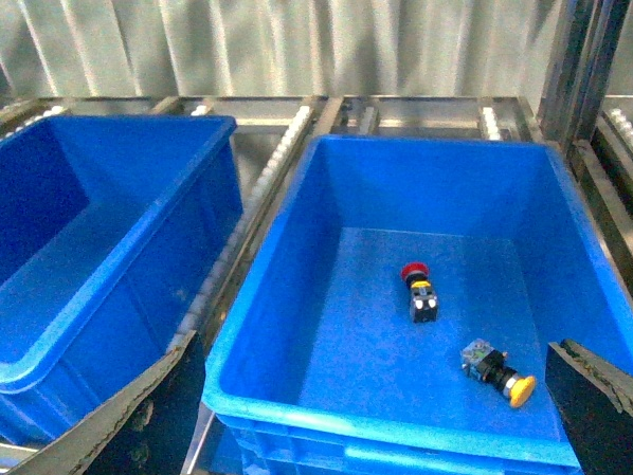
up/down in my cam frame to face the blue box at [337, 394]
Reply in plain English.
Move down in the image.
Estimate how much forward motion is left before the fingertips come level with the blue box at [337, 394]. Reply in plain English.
10.2 in more.
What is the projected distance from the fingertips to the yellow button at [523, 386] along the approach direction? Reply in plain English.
9.4 in forward.
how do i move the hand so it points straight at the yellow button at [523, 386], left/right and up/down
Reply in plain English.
About 7.3 in right and 10.5 in down.
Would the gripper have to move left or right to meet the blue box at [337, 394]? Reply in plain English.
Left!
